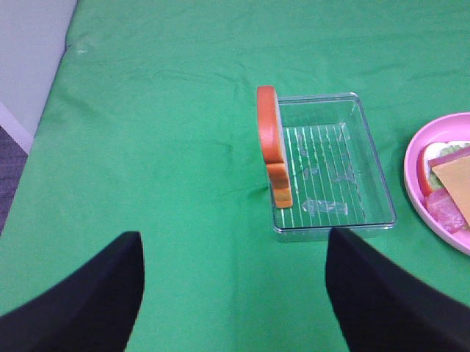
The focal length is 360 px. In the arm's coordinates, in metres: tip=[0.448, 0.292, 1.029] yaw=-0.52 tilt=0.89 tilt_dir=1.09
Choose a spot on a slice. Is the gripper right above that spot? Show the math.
Slice: pixel (269, 126)
Where the gripper would land: (238, 335)
Error right in the picture ≈ 0.032 m
Error up in the picture ≈ 0.179 m
Picture right, in the arm's axes = (cos(yaw), sin(yaw)) = (cos(-0.52), sin(-0.52)) = (0.868, -0.497)
Picture up, in the arm's axes = (-sin(yaw), cos(yaw)) = (0.497, 0.868)
Move = error right * picture right + error up * picture up = 0.032 * (0.868, -0.497) + 0.179 * (0.497, 0.868) = (0.117, 0.139) m
Target = tip + move = (0.448, 0.292) + (0.117, 0.139) = (0.565, 0.431) m
Distance to move = sqrt(0.117^2 + 0.139^2) = 0.182 m
Lined up (within 0.02 m)? 0.182 >= 0.02, so no
